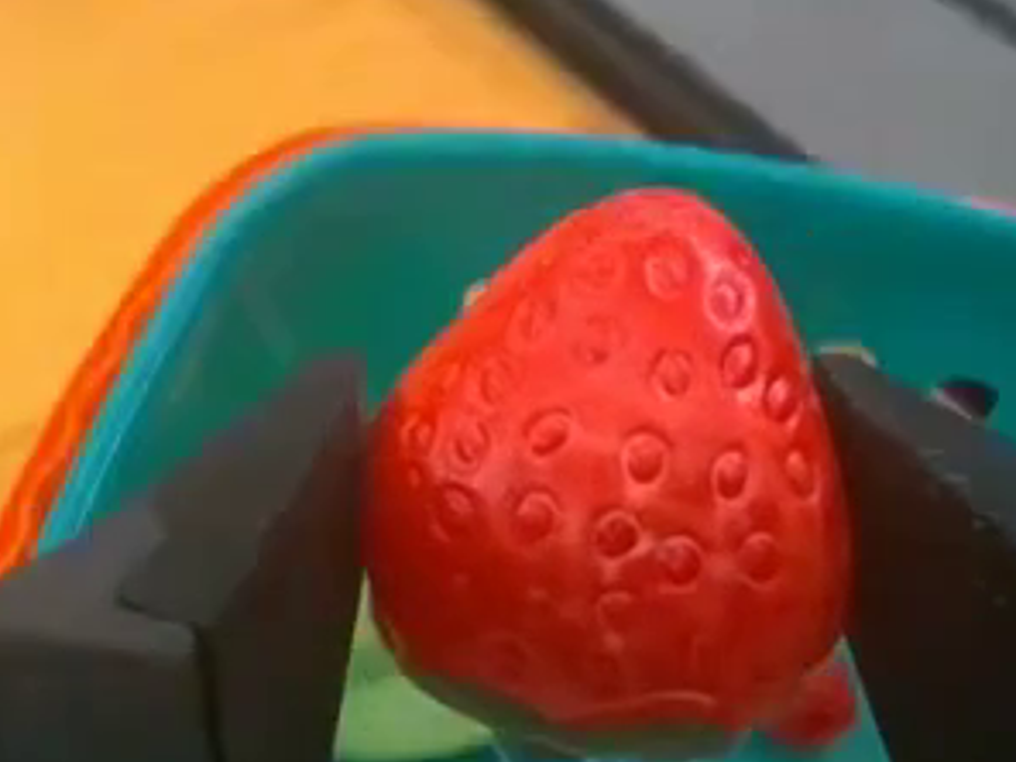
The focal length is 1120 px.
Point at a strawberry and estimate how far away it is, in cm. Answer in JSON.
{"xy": [612, 468], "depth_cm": 8.8}
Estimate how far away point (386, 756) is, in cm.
24.3
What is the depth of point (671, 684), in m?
0.09
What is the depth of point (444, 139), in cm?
23.4
